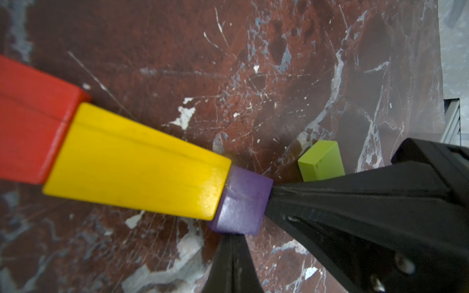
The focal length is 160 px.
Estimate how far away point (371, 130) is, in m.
0.18
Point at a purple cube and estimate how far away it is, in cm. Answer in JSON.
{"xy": [241, 203], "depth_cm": 8.3}
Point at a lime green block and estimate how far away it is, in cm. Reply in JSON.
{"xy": [321, 162], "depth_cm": 11.4}
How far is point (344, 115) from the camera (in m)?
0.15
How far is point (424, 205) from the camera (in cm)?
6.6
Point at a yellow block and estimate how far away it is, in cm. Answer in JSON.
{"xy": [137, 165], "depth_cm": 6.1}
